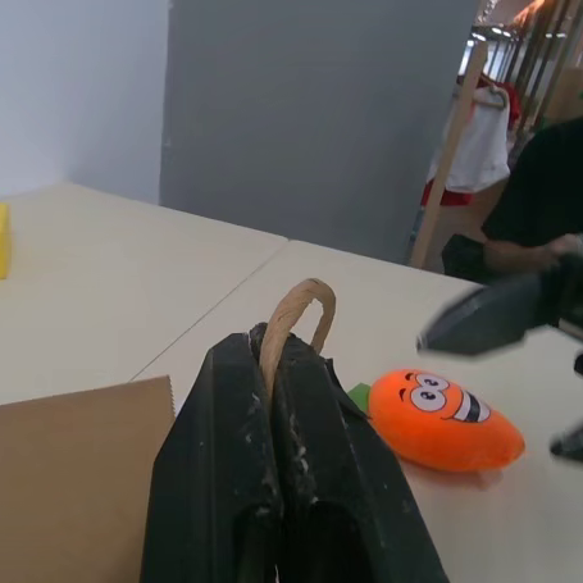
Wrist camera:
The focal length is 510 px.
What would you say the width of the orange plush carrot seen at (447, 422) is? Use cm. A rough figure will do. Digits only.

6

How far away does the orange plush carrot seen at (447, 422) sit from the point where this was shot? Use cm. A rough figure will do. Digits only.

30

